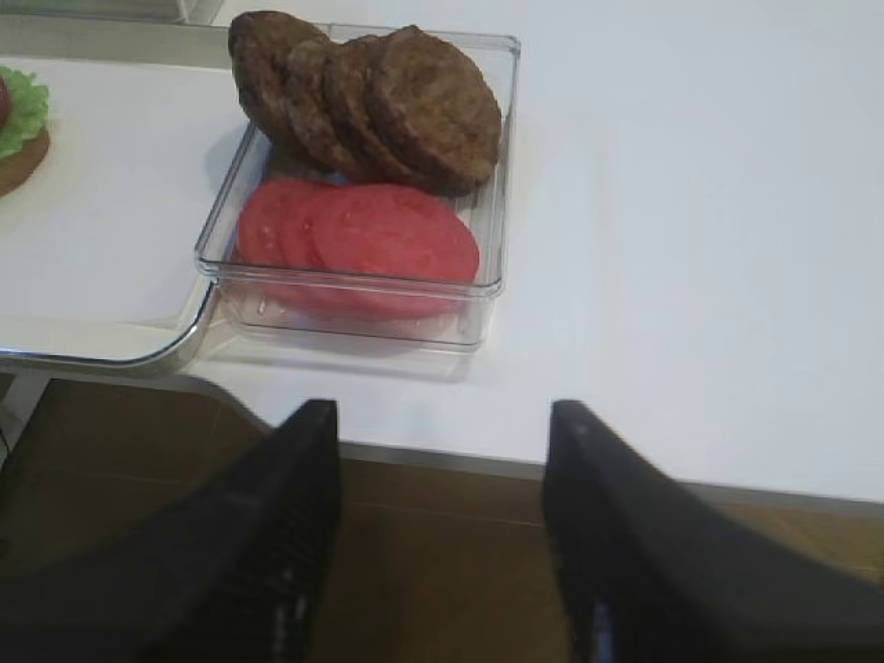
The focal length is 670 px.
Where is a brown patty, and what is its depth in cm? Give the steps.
Pixel: (431, 104)
Edges: (373, 68), (499, 148)
Size in pixels = √((499 − 373)² + (148 − 68)²) = 149 px
Real size ≈ 7.9 cm
Depth = focal length × real size / size in pixels = 670 × 7.9 / 149 = 35.5 cm
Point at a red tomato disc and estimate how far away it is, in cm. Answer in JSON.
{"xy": [373, 228], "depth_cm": 31.8}
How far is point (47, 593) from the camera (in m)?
0.06
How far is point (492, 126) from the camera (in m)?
0.37
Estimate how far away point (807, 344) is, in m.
0.32
